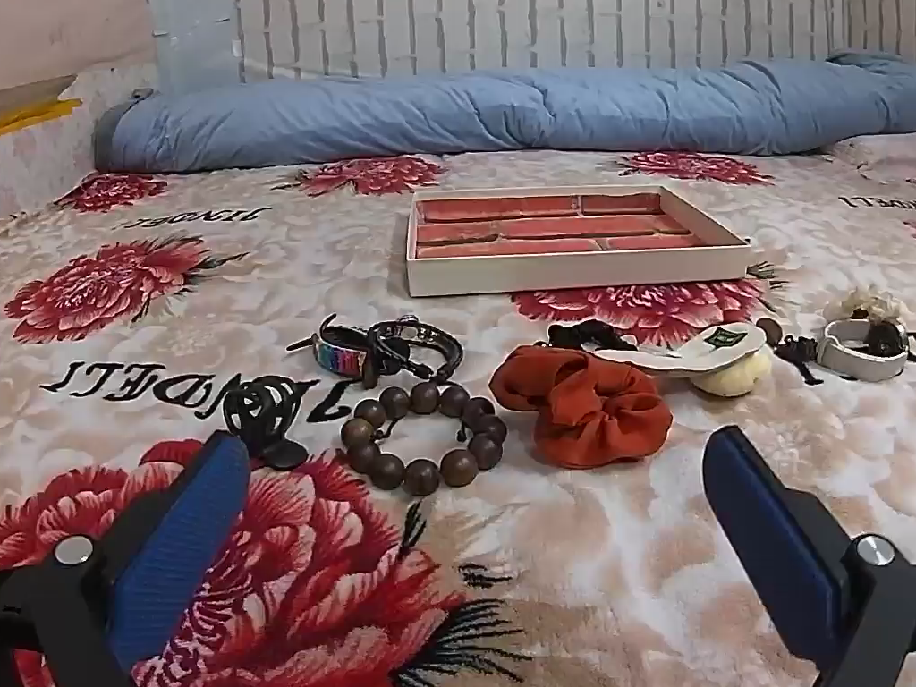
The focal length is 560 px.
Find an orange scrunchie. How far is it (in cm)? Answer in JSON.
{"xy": [599, 411], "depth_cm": 29.2}
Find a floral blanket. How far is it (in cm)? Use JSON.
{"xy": [535, 665], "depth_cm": 17.1}
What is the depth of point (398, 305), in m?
0.48
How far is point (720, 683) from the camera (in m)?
0.15
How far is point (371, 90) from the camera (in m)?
1.09
